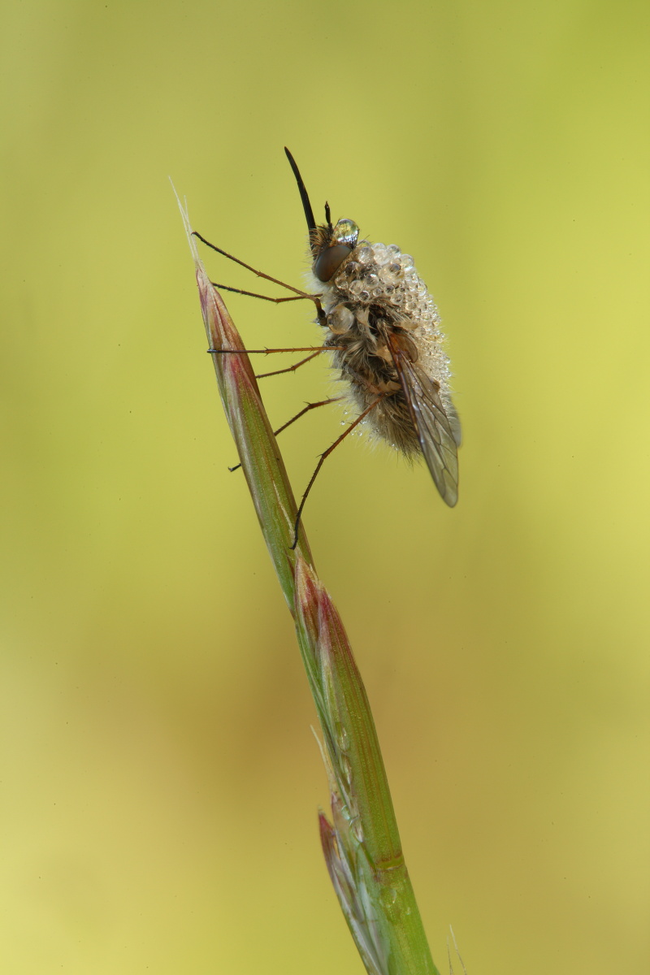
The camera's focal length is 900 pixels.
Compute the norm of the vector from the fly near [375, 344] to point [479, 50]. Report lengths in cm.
Just about 2.2 cm.

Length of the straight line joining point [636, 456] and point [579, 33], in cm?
That's roughly 2.0 cm.

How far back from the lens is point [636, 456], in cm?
Estimated at 4.2 cm.

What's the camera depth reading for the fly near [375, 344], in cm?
It's about 3.0 cm away.

